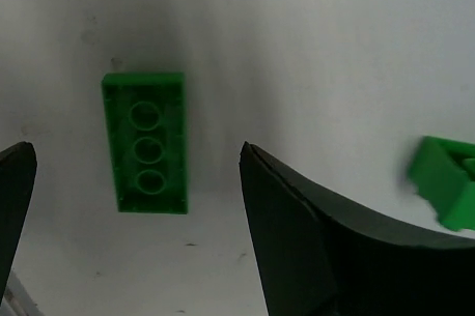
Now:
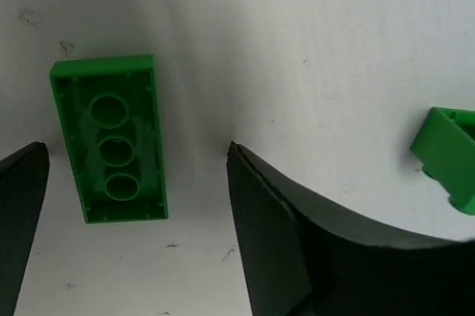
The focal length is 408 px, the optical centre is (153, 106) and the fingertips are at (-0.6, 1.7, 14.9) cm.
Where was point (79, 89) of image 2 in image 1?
[122, 96]
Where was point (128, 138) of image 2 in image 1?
[159, 140]
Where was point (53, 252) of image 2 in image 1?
[87, 238]
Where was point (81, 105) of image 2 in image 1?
[123, 109]
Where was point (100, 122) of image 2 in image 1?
[137, 125]
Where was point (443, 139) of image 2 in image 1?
[434, 164]
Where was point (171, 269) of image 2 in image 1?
[189, 266]
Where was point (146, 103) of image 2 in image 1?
[176, 111]
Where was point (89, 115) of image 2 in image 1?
[129, 118]
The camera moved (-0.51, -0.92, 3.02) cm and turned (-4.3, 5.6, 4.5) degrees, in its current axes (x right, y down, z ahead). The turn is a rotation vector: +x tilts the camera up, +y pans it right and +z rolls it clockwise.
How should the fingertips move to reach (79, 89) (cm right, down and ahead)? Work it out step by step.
Match in image 1: (122, 96)
Lens distortion: small
Corrected for the turn = (122, 96) rotated by (4.3, -5.6, -4.5) degrees = (79, 69)
Shift in y = 69 - 89 = -20 px
Pixels from centre = 69 - 106 = -37 px
Depth = (focal length * move down - pixels from centre * move ahead) / shift = (408 * (-0.92) - (-37) * 3.02) / (-20) = (-375.36 - (-111.74)) / (-20) = -263.62 / (-20) = 13.2 cm
Right of the camera = (x - centre x) * depth / focal length = (79 - 153) * 13.2 / 408 = -2.4 cm
Down from the camera = (y - centre y) * depth / focal length = (89 - 106) * 13.2 / 408 = -0.5 cm
Offset = (right, down, depth) - fingertips = (-2.4, -0.5, 13.2) - (-0.6, 1.7, 14.9) = (-1.8, -2.2, -1.7) cm
Is that point where the fingertips would close? no
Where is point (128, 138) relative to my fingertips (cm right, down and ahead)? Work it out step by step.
Match in image 1: (159, 140)
Lens distortion: small
Corrected for the turn = (159, 140) rotated by (4.3, -5.6, -4.5) degrees = (121, 110)
Shift in y = 110 - 138 = -28 px
Pixels from centre = 110 - 106 = 4 px
Depth = (focal length * move down - pixels from centre * move ahead) / shift = (408 * (-0.92) - 4 * 3.02) / (-28) = (-375.36 - 12.08) / (-28) = -387.44 / (-28) = 13.8 cm
Right of the camera = (x - centre x) * depth / focal length = (128 - 153) * 13.8 / 408 = -0.8 cm
Down from the camera = (y - centre y) * depth / focal length = (138 - 106) * 13.8 / 408 = 1.1 cm
Offset = (right, down, depth) - fingertips = (-0.8, 1.1, 13.8) - (-0.6, 1.7, 14.9) = (-0.2, -0.6, -1.1) cm
Is that point where the fingertips would close? maybe
